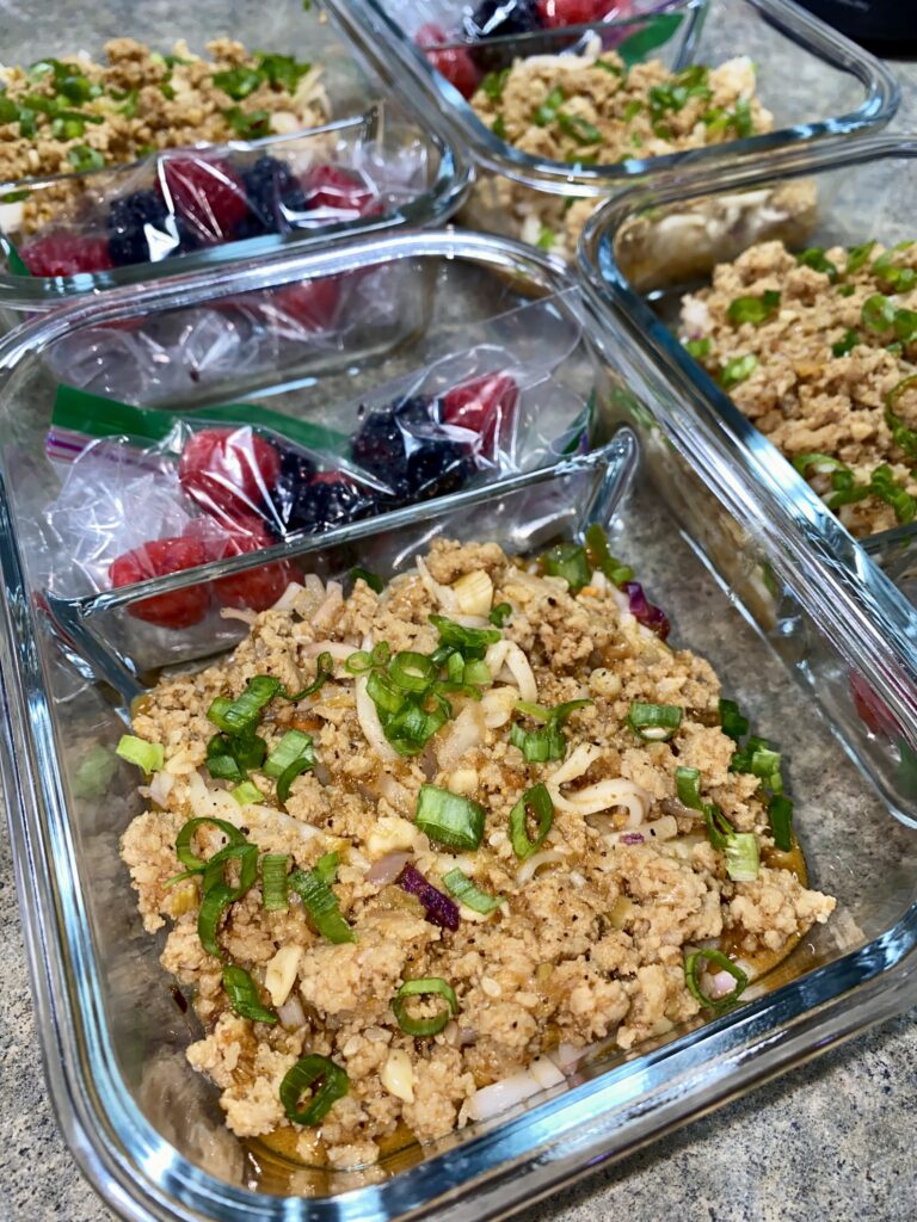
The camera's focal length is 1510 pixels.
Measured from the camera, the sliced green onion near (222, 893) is 28cm away.
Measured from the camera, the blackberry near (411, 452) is 36cm away.
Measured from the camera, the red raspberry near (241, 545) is 35cm away.
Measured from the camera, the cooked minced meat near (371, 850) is 29cm away.
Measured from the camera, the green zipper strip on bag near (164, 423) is 37cm away.
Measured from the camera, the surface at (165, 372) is 39cm away.
